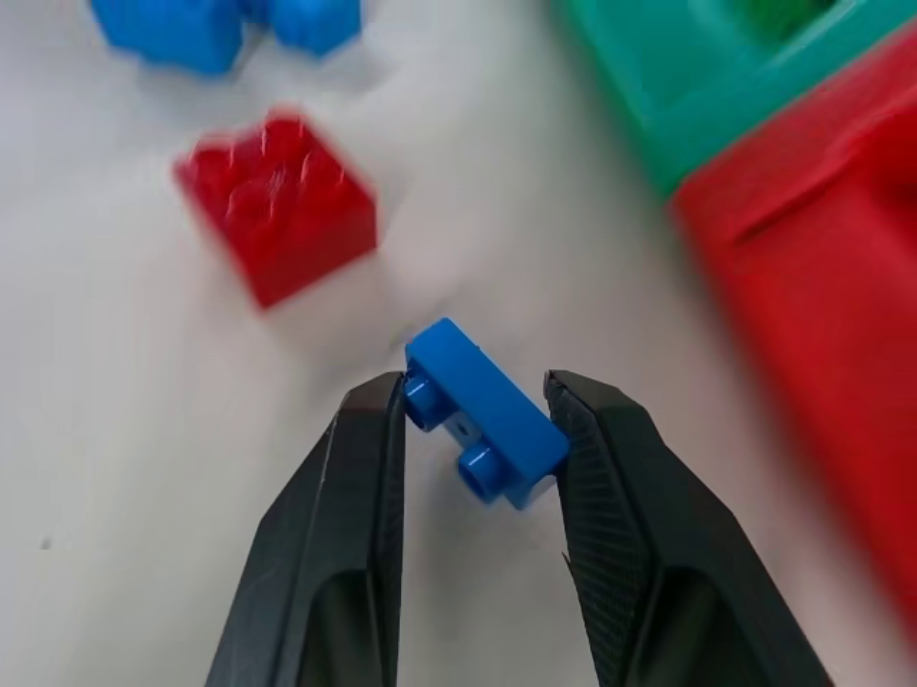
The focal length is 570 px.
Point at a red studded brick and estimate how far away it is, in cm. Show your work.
Pixel: (281, 202)
Edges: (238, 134), (328, 272)
Apparent size = √((328 - 238)² + (272 - 134)²) = 165 px
True size ≈ 3.4 cm
Distance = focal length · true size / apparent size = 570 · 3.4 / 165 = 11.7 cm
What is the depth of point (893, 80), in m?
0.089
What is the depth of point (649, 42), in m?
0.122
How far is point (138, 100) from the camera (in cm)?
15.4
